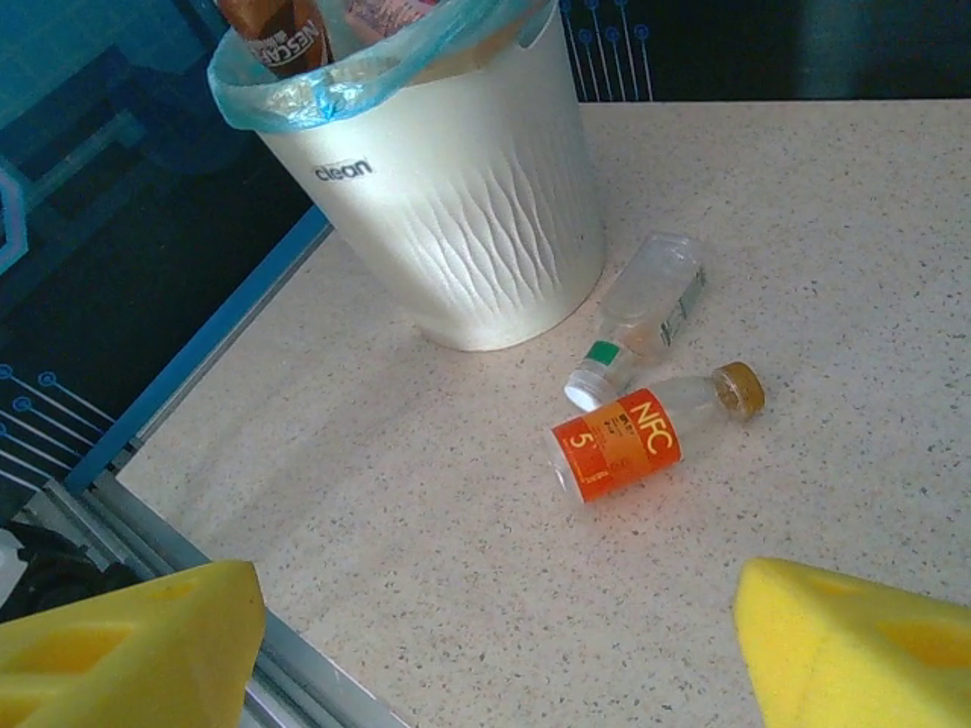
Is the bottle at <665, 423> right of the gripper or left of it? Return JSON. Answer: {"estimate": "right"}
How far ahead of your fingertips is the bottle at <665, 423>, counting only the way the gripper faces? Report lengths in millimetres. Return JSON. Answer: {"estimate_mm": 277}
